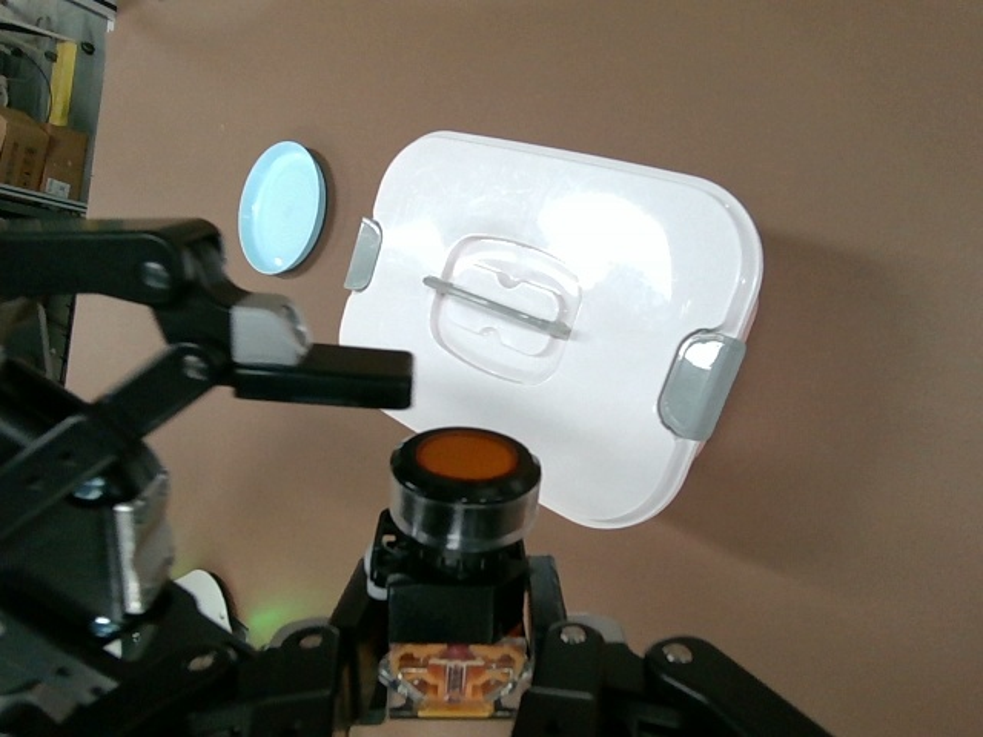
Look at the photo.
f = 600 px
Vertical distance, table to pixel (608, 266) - 0.15 m.
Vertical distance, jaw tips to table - 0.38 m.
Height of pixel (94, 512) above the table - 0.43 m.
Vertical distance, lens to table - 0.52 m.
